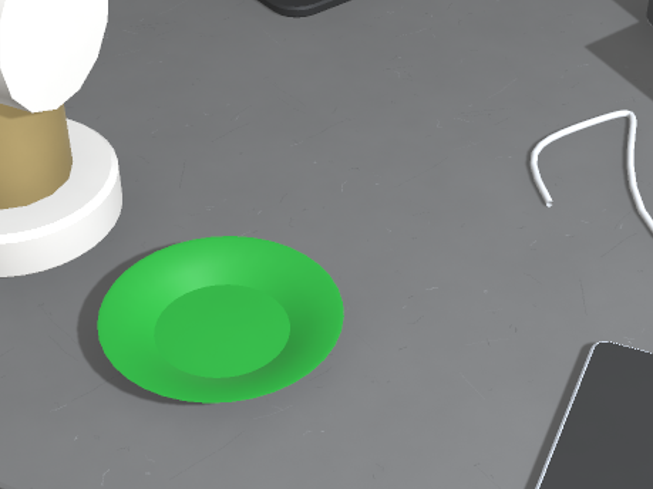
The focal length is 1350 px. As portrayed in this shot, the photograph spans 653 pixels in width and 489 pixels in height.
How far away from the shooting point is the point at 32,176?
849 millimetres

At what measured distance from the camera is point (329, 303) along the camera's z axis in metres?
0.813

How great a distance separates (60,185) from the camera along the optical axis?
873mm

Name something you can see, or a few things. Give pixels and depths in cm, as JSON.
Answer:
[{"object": "phone", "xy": [622, 449], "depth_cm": 73.1}]

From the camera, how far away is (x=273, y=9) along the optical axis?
3.638 ft

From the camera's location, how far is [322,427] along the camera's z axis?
2.481 ft

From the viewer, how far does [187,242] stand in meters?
0.857

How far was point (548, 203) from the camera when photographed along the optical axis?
35.84 inches
